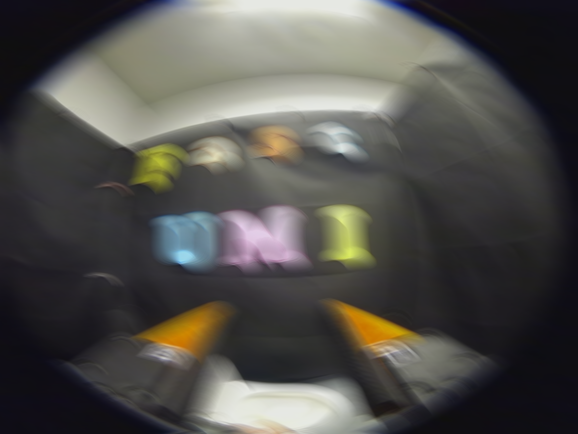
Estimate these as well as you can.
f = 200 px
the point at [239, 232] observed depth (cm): 97.1
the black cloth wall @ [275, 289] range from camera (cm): 86.7
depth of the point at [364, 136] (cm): 112.8
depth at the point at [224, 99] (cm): 155.6
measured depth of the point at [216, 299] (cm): 87.0
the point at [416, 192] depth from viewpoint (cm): 86.0
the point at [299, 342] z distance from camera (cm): 78.4
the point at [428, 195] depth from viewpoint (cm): 77.8
